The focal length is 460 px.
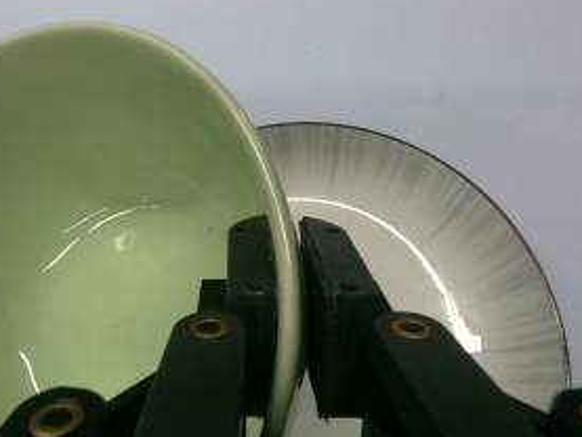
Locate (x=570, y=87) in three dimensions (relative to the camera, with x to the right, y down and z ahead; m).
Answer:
(0.126, -0.060, 0.221)

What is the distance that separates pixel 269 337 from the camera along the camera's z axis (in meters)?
0.07

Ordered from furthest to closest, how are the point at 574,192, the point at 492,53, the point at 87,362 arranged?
the point at 492,53 → the point at 574,192 → the point at 87,362

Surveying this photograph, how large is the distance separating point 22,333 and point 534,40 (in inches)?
10.38

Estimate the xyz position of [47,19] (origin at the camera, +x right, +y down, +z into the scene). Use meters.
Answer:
(-0.169, -0.138, 0.302)

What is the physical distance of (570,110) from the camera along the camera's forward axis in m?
0.22

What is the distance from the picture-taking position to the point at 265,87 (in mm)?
246

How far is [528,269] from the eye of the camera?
6.25 inches

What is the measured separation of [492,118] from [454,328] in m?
0.10

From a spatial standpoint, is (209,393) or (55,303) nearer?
(209,393)

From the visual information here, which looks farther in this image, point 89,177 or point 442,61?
point 442,61

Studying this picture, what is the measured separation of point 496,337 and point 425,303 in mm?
27

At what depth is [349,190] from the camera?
20.2 cm

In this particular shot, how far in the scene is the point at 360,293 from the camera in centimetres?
7.5

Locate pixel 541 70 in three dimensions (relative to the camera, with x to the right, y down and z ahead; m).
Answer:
(0.117, -0.070, 0.228)

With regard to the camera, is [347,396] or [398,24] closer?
[347,396]

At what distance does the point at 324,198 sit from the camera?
0.20 m

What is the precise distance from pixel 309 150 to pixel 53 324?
0.12 m

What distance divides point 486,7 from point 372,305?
0.23 metres

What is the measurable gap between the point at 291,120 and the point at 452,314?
0.12m

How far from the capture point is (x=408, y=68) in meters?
0.24

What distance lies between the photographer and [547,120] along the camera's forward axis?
8.49 inches

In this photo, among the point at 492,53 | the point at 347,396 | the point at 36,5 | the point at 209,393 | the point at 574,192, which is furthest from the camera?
the point at 36,5
